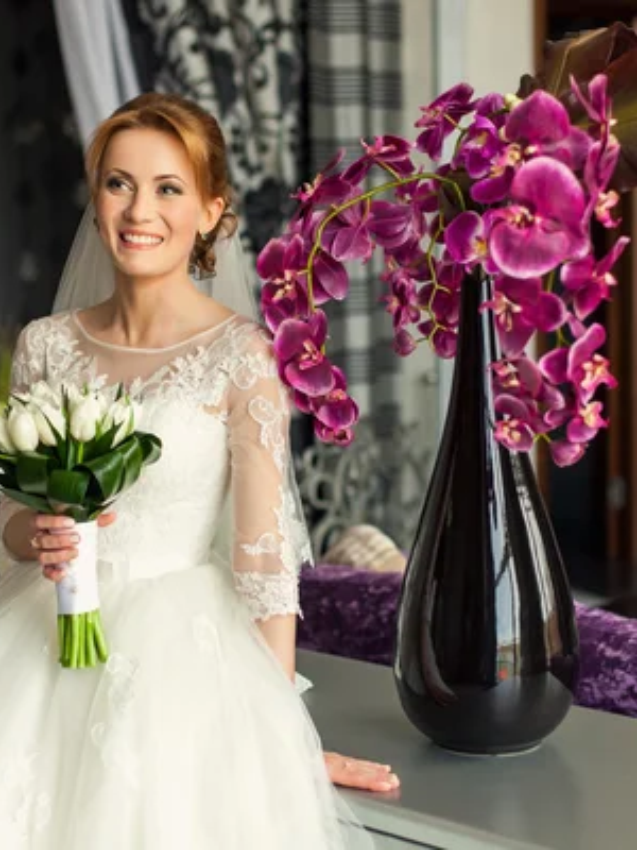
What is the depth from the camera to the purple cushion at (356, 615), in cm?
260.9
